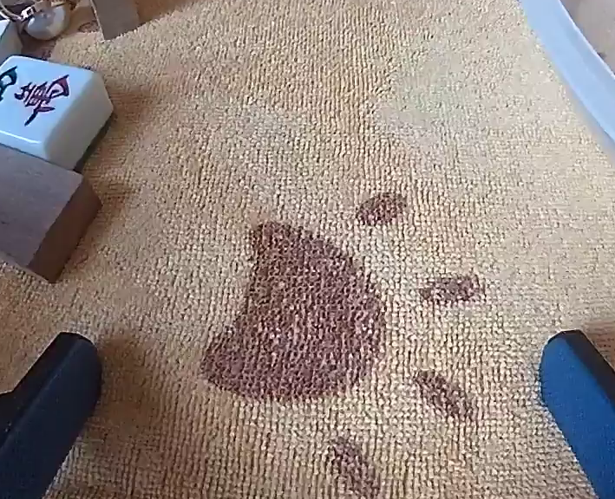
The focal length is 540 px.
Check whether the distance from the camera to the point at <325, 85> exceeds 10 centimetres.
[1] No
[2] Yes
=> [2] Yes
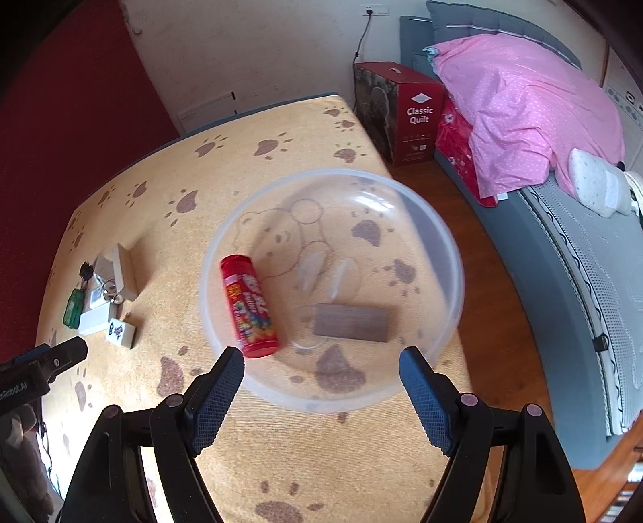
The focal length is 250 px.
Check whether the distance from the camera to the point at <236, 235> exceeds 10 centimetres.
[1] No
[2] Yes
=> [2] Yes
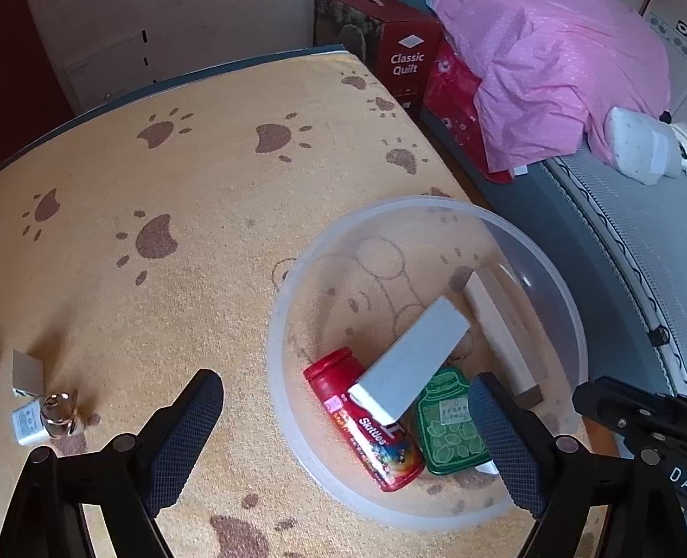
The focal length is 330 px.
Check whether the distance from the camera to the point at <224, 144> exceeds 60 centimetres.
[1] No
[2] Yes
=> [1] No
